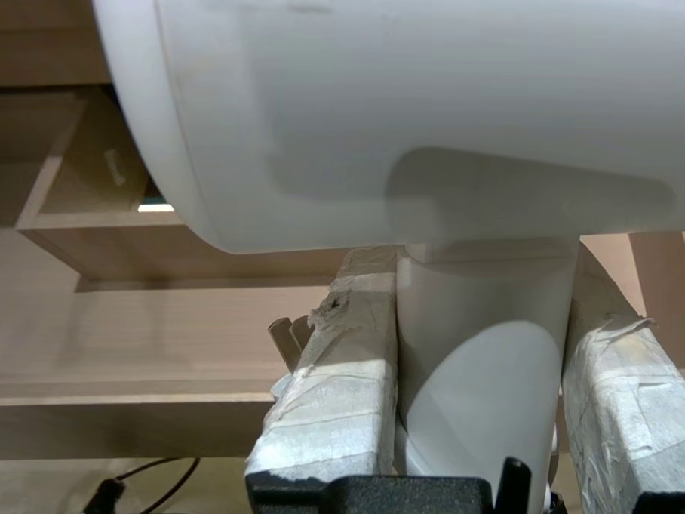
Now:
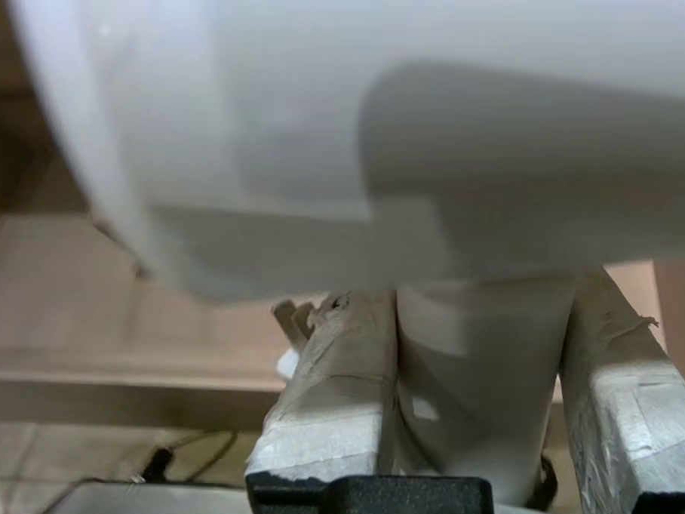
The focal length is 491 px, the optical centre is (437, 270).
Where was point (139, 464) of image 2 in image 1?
[88, 498]
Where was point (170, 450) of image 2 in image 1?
[119, 481]
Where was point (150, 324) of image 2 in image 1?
[96, 341]
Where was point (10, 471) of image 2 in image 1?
out of view
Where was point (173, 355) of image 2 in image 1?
[121, 374]
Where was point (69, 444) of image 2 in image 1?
[9, 480]
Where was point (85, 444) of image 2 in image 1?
[29, 478]
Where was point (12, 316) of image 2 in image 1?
out of view
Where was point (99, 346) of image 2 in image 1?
[37, 368]
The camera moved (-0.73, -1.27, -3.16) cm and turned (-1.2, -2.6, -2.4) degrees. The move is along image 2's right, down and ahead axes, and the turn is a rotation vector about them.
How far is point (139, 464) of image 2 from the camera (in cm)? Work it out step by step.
Match in image 1: (88, 498)
Lens distortion: too large to triangulate
Depth: about 60.1 cm
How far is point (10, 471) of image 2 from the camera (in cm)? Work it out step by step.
Match in image 1: out of view, so can't triangulate
Depth: about 60.4 cm
